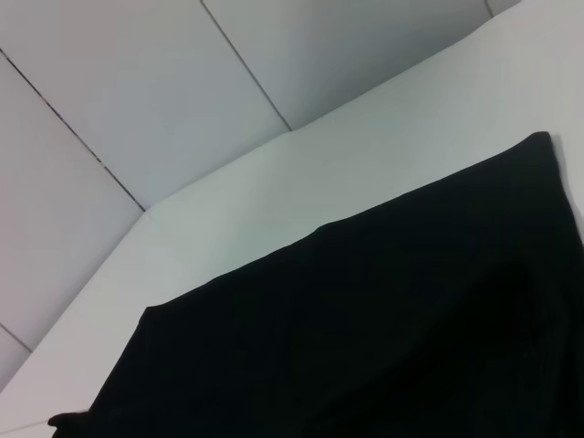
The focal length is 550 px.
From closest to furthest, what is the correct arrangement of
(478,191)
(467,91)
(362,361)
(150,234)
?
(362,361) → (478,191) → (467,91) → (150,234)

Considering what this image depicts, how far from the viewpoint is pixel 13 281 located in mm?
973

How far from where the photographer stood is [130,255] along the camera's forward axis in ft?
3.360

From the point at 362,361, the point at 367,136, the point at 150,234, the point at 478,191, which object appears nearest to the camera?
the point at 362,361

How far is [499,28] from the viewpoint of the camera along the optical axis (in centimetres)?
79.5

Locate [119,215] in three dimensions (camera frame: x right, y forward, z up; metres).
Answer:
(-0.377, 1.183, 0.012)

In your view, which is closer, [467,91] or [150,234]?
[467,91]

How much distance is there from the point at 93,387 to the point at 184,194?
1.722 ft

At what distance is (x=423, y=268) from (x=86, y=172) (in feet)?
2.911

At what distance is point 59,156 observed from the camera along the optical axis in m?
1.109

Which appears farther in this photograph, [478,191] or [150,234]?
[150,234]

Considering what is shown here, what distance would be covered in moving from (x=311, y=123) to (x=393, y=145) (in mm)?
319

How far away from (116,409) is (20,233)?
547 millimetres

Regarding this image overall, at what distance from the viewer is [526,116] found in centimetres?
56.1

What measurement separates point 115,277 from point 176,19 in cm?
46.3

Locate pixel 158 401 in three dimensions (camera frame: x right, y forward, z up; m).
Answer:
(-0.137, 0.550, -0.177)

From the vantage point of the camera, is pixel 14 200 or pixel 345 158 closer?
pixel 345 158

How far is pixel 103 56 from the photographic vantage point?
3.411 ft

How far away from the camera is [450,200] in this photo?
51.4 centimetres

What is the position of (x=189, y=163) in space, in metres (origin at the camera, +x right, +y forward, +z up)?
(-0.222, 1.138, 0.119)

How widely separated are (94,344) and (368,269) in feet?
1.516

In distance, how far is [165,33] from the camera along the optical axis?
39.04 inches

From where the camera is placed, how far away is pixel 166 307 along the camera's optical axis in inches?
28.45
